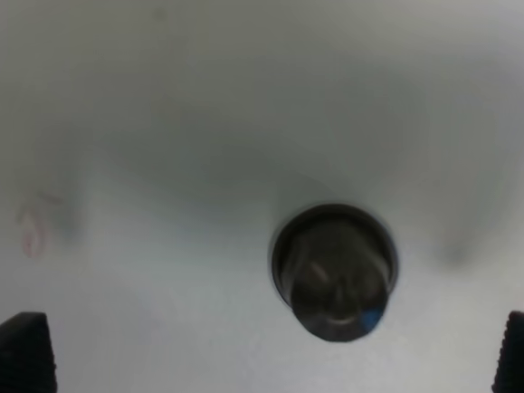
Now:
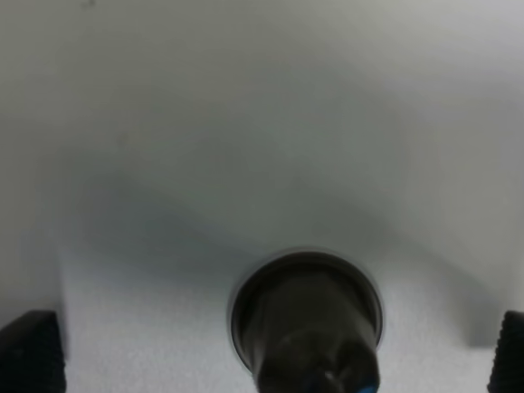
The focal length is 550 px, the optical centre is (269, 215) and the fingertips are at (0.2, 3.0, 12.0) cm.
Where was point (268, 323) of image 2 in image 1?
[299, 256]
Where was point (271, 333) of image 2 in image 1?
[300, 262]
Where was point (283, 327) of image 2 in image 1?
[310, 255]
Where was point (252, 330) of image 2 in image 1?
[287, 266]
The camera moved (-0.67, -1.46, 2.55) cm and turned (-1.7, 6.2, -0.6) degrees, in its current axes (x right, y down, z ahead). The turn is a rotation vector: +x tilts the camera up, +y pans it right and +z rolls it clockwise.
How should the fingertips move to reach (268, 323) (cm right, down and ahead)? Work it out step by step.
Same point in image 1: (299, 256)
Lens distortion: small
Corrected for the turn = (299, 256) rotated by (1.7, -6.2, 0.6) degrees = (239, 240)
Parallax in y = 240 - 323 = -83 px
Pixels from centre = 240 - 215 = 25 px
Depth = (focal length · move down - pixels from centre · move ahead) / parallax = (550 · (-1.46) - 25 · 2.55) / (-83) = (-803 - 63.75) / (-83) = -866.75 / (-83) = 10.4 cm
Right of the camera = (x - centre x) · depth / focal length = (268 - 269) · 10.4 / 550 = 0.0 cm
Down from the camera = (y - centre y) · depth / focal length = (323 - 215) · 10.4 / 550 = 2.0 cm
From the fingertips = (right, down, depth) - fingertips = (0.0, 2.0, 10.4) - (0.2, 3.0, 12.0) = (-0.2, -1.0, -1.6) cm
If I closed now, would that point be between the fingertips? maybe
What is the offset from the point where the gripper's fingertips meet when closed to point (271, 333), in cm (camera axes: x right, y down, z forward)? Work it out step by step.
Same point in image 1: (300, 262)
Lens distortion: small
Corrected for the turn = (300, 262) rotated by (1.7, -6.2, 0.6) degrees = (240, 246)
Parallax in y = 246 - 333 = -87 px
Pixels from centre = 246 - 215 = 31 px
Depth = (focal length · move down - pixels from centre · move ahead) / parallax = (550 · (-1.46) - 31 · 2.55) / (-87) = (-803 - 79.05) / (-87) = -882.05 / (-87) = 10.1 cm
Right of the camera = (x - centre x) · depth / focal length = (271 - 269) · 10.1 / 550 = 0.0 cm
Down from the camera = (y - centre y) · depth / focal length = (333 - 215) · 10.1 / 550 = 2.2 cm
From the fingertips = (right, down, depth) - fingertips = (0.0, 2.2, 10.1) - (0.2, 3.0, 12.0) = (-0.2, -0.8, -1.9) cm
If I closed now, would that point be between the fingertips? maybe
